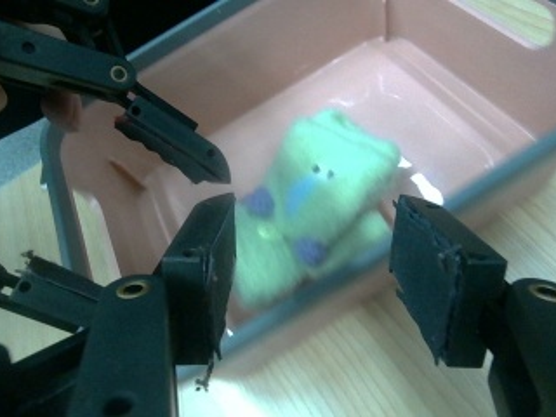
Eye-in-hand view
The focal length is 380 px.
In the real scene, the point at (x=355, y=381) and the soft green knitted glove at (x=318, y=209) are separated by 9.3 centimeters, point to point.
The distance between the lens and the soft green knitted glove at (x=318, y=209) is 19.3 centimeters.
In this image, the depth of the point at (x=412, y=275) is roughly 9.2 centimeters.
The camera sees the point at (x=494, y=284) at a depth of 7.2 centimeters.
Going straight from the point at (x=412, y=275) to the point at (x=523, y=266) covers 15.0 centimeters.
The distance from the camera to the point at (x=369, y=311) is 21.3 centimeters.
